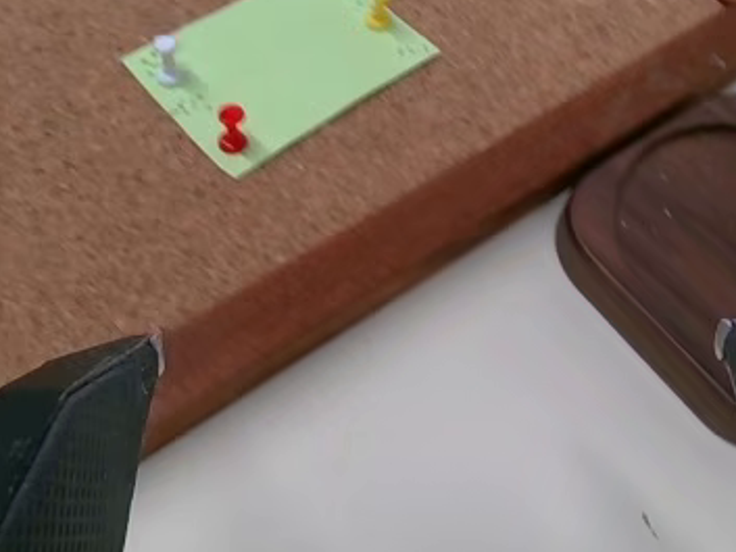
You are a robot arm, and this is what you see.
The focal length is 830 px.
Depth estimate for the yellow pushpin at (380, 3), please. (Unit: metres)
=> around 0.235 metres
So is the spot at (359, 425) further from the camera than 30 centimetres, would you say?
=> no
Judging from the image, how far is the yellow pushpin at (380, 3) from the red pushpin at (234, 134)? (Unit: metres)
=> around 0.061 metres
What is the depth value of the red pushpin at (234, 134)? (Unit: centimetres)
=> around 21.1 centimetres
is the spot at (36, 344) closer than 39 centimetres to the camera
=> yes
